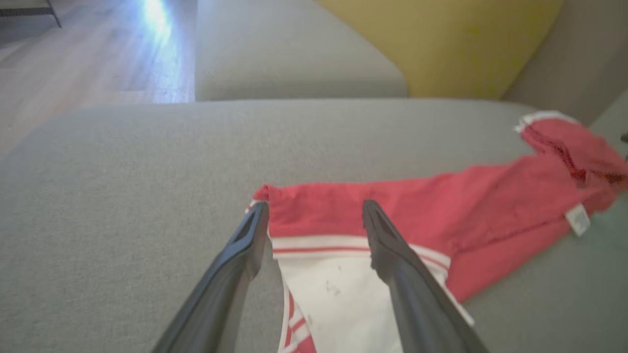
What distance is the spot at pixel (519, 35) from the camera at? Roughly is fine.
57 cm
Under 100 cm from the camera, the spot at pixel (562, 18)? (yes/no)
yes
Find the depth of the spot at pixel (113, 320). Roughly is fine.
17 cm
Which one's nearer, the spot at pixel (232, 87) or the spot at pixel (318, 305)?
the spot at pixel (318, 305)
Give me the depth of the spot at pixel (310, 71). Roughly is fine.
57 cm
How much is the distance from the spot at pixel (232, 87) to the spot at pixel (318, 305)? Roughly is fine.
50 cm
